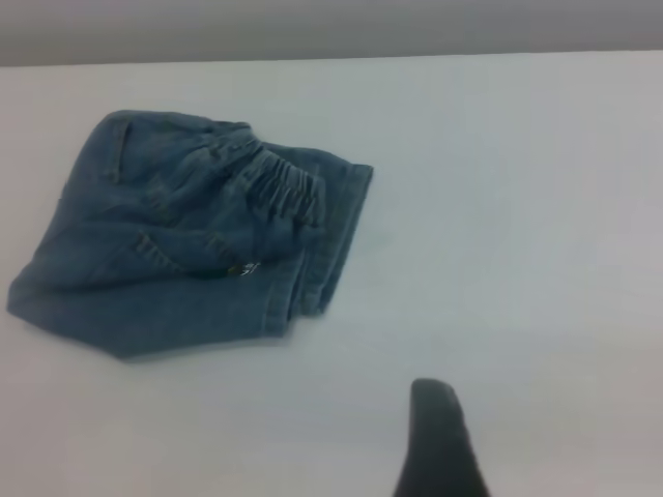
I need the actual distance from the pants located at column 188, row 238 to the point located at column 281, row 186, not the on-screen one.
88 mm.
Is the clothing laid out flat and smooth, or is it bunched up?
The clothing is bunched up and wrinkled.
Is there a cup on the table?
No, there is no cup on the table.
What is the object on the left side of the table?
It is a piece of blue denim clothing that looks like a pair of shorts or pants.
